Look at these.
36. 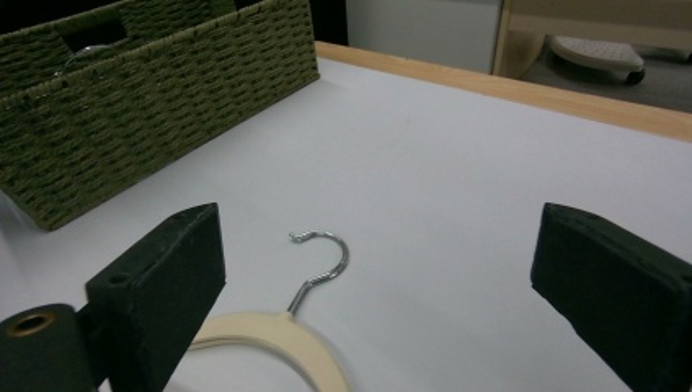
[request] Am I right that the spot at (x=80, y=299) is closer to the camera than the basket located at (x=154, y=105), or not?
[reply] Yes
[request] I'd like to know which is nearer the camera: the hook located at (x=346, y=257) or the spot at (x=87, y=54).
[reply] The hook located at (x=346, y=257), it seems.
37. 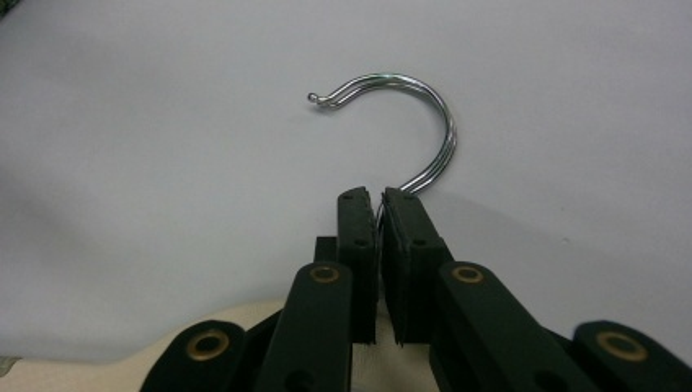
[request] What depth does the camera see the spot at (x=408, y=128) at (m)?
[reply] 0.12 meters, roughly.
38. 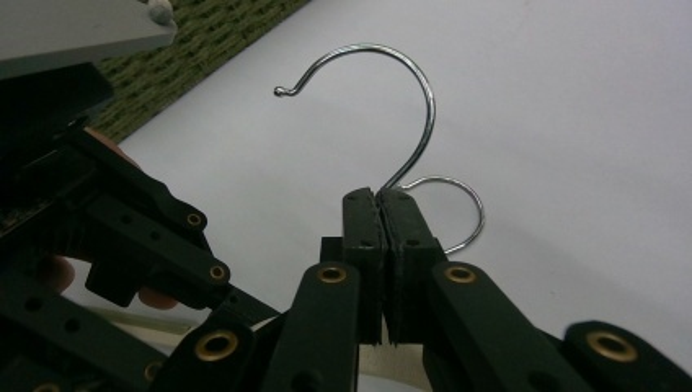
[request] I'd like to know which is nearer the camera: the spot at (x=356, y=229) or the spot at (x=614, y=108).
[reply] Going with the spot at (x=356, y=229).
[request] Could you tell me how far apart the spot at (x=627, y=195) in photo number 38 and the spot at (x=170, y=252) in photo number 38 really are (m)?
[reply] It comes to 0.21 meters.
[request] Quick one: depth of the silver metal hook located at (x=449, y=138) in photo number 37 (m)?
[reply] Estimated at 0.12 meters.
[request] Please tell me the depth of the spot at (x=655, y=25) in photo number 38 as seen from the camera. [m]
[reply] Its depth is about 0.23 meters.
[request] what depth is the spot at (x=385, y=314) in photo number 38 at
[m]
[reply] The spot at (x=385, y=314) in photo number 38 sits about 0.08 meters away.
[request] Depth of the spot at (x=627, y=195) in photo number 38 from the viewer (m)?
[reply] About 0.17 meters.
